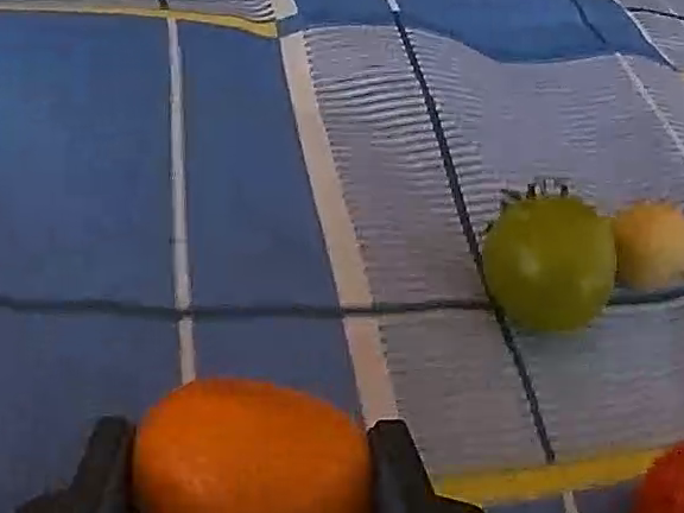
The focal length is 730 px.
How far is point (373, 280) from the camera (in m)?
0.173
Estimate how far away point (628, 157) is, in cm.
21.7
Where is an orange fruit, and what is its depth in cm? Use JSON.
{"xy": [251, 477], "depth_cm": 10.1}
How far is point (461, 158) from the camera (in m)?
0.203
